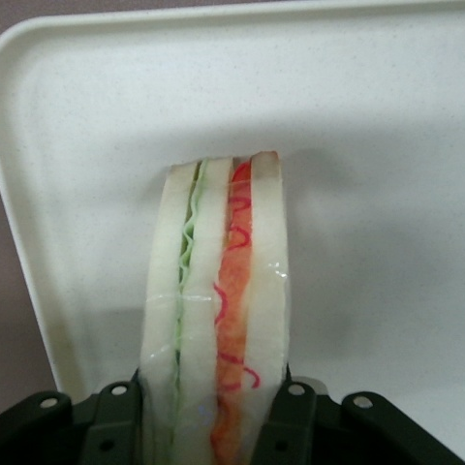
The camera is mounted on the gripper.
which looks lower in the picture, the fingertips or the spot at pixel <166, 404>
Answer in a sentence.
The spot at pixel <166, 404> is lower in the picture.

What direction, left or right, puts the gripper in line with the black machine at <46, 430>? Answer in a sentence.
Horizontally, the black machine at <46, 430> is offset from the gripper to the left.

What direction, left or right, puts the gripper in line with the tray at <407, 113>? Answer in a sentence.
Horizontally, the tray at <407, 113> is offset from the gripper to the right.

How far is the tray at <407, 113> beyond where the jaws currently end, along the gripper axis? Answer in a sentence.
The forward offset of the tray at <407, 113> from the gripper's fingertips along the gripper's pointing direction is 0.011 meters.

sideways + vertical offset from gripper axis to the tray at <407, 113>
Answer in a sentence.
To line the gripper up with the tray at <407, 113> in its own frame, it should move 0.080 meters to the right and 0.104 meters up.

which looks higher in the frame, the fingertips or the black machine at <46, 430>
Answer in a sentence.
The fingertips are higher in the frame.

